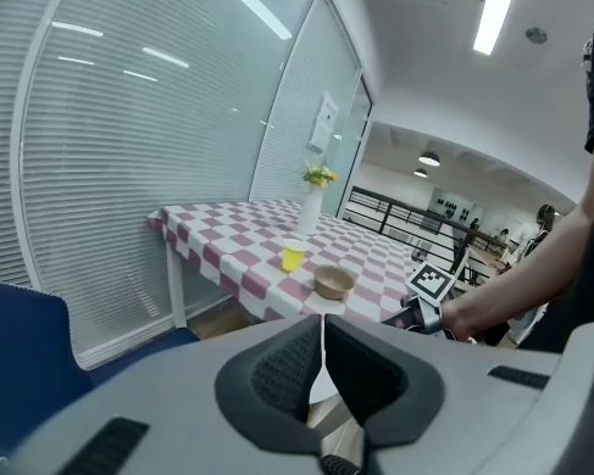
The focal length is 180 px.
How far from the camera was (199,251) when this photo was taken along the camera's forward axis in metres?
0.588

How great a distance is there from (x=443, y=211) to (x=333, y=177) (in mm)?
5044

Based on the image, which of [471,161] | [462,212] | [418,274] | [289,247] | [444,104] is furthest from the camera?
[462,212]

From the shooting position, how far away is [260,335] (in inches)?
3.43

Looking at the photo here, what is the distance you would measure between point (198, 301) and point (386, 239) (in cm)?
133.5

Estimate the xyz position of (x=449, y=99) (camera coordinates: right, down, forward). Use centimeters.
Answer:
(234.3, -219.9, 182.2)

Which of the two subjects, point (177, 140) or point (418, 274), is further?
point (177, 140)

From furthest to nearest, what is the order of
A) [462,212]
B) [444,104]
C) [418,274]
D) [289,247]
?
[462,212] > [444,104] > [289,247] > [418,274]

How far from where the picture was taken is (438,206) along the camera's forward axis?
161.62 inches

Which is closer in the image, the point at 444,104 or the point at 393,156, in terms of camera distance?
the point at 444,104

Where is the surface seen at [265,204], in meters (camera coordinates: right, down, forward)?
(-0.218, -0.226, 1.239)

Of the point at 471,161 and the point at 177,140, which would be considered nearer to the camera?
the point at 177,140

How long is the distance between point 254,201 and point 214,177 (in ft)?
1.127

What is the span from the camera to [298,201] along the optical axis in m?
1.710

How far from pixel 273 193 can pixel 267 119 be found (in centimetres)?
52.4

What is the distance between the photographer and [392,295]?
1.755 ft

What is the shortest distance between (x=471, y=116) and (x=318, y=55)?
2671 mm

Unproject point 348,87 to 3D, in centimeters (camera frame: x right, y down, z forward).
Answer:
(49.9, -161.1, 154.2)

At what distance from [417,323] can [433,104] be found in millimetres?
3426

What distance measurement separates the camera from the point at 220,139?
0.841m

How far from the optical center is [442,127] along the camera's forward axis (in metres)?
1.988

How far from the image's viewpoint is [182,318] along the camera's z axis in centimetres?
97.3

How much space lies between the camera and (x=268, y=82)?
87.1cm
